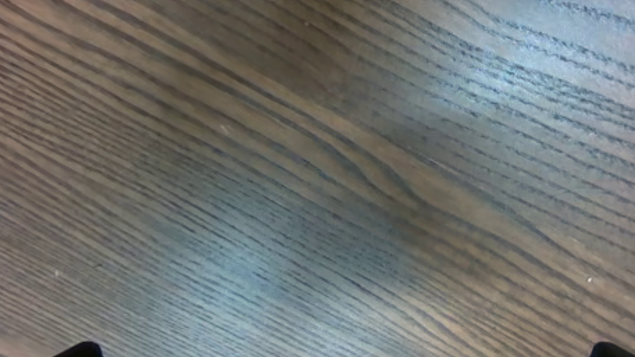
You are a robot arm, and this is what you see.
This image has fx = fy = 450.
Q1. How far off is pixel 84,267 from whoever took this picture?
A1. About 19.1 centimeters

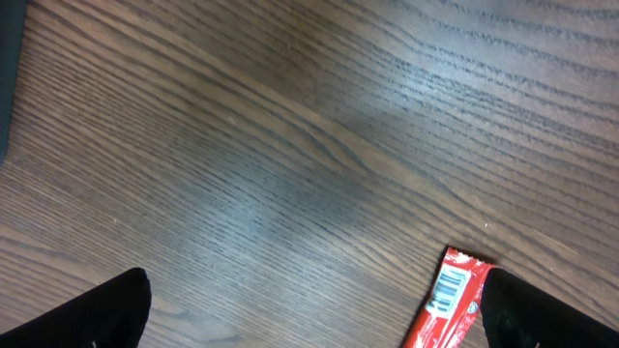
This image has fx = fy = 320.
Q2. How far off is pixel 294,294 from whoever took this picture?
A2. About 20.0 centimeters

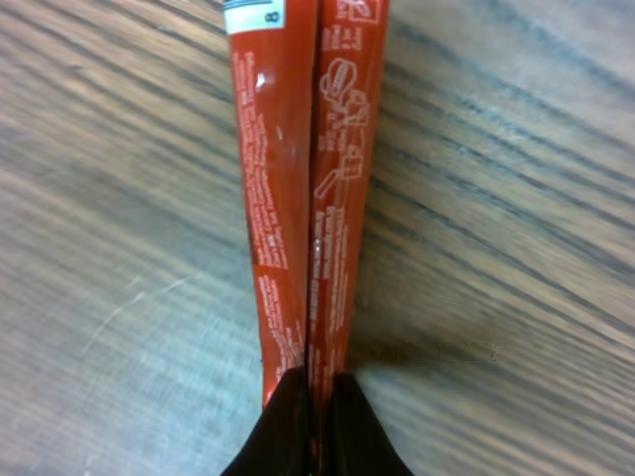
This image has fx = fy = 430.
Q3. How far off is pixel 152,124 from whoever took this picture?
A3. About 9.8 centimeters

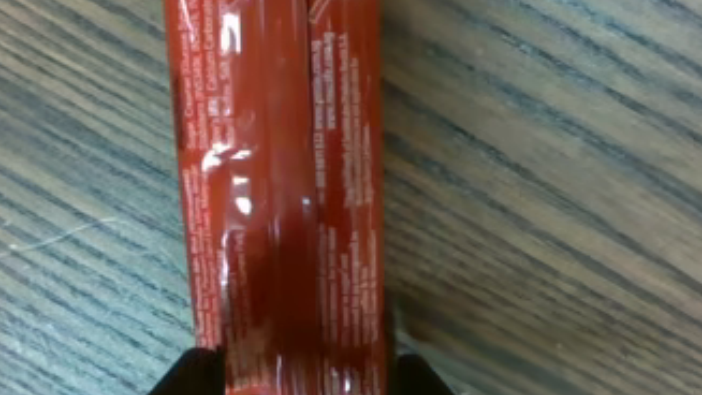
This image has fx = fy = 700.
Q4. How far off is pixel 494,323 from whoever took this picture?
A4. About 11.0 centimeters

